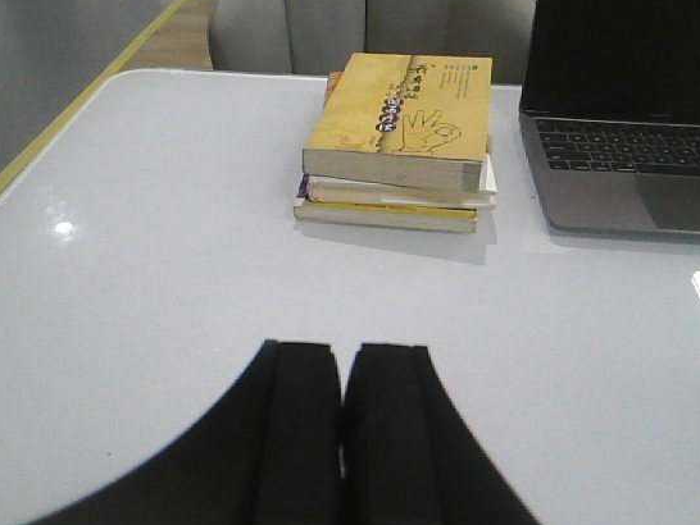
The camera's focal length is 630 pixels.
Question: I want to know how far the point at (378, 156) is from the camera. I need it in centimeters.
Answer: I'd estimate 49.8 cm.

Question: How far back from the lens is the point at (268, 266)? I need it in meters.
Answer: It's about 0.488 m away.

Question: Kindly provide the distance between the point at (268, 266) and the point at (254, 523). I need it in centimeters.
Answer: ~42.0 cm

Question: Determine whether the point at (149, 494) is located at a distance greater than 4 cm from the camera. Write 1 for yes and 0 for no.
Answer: 1

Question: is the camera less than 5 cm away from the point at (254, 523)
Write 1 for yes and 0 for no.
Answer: 0

